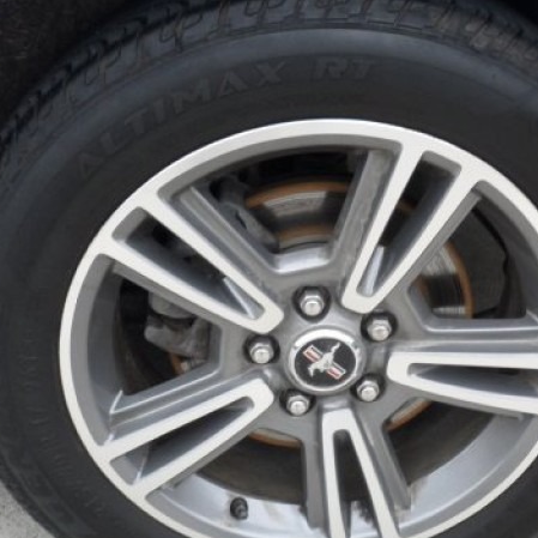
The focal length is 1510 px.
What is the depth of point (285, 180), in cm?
150.3
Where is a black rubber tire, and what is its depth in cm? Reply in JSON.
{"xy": [321, 77], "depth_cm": 130.7}
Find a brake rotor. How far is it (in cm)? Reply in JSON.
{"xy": [316, 227], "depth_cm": 149.6}
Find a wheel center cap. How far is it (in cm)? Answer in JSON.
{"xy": [325, 360], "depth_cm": 144.0}
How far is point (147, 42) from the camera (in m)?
1.31
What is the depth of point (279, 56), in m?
1.30
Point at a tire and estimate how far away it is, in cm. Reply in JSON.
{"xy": [286, 247], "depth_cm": 148.3}
